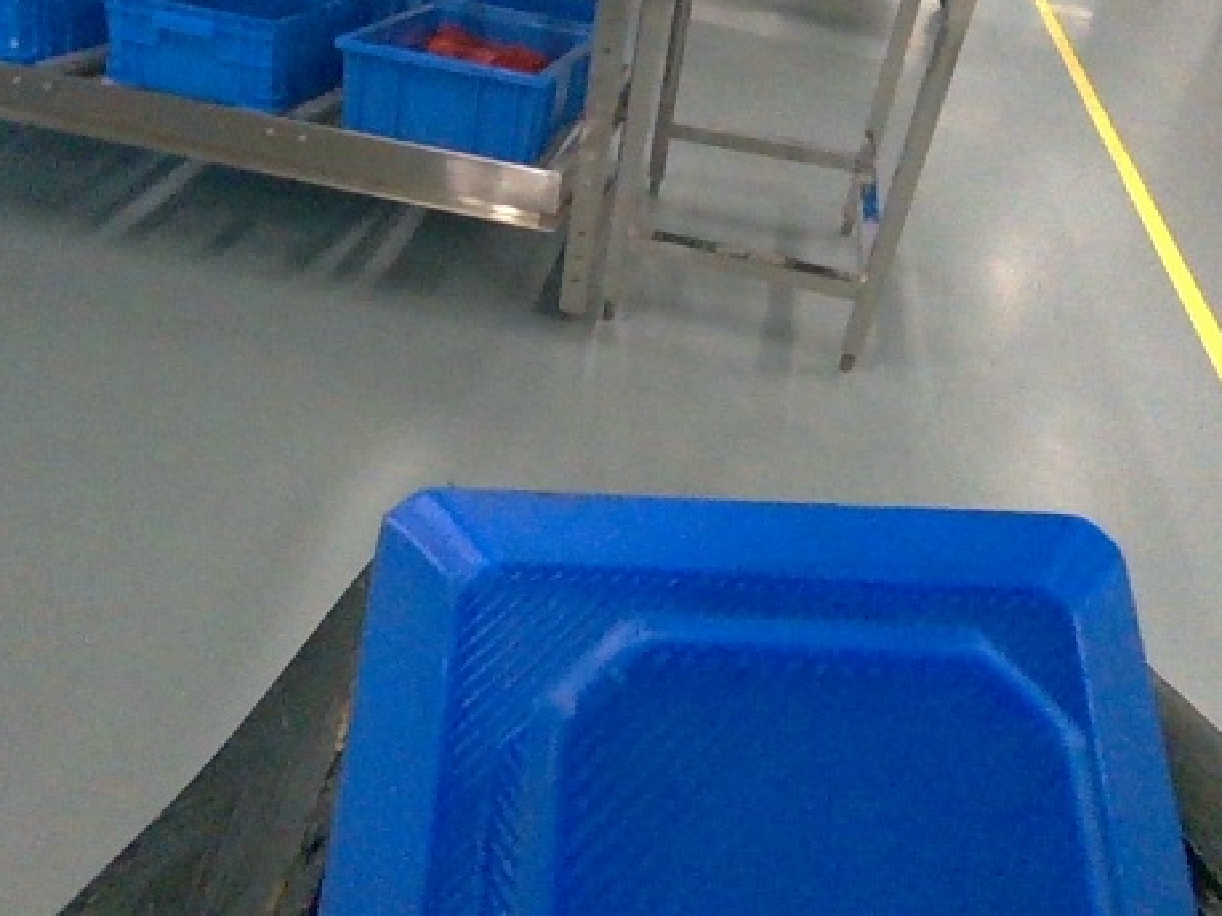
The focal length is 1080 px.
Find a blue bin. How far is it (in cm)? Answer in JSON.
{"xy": [712, 714], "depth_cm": 6.2}
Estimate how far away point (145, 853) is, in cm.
6.4
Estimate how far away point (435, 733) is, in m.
0.063
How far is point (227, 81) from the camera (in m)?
1.852
